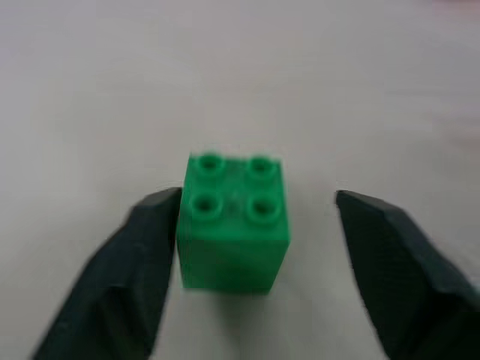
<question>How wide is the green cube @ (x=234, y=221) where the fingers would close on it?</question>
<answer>32 mm.</answer>
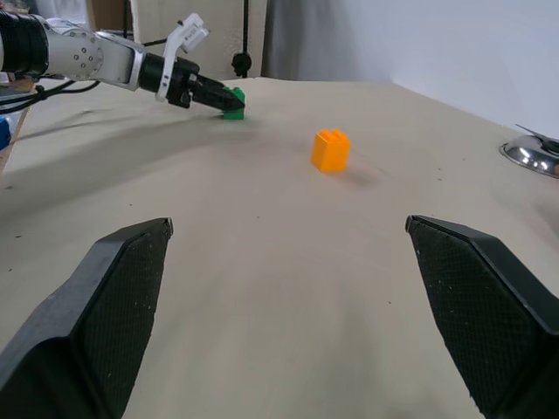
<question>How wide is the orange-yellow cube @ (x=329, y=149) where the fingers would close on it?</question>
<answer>43 mm.</answer>
